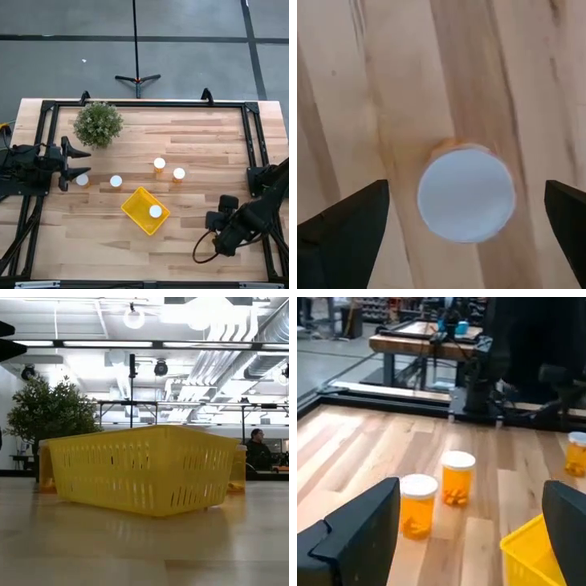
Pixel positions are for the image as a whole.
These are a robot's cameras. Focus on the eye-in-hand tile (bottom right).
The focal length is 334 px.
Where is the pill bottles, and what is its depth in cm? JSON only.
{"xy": [458, 478], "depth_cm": 44.6}
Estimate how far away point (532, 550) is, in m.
0.363
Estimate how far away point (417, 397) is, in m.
0.821
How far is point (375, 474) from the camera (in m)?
0.523
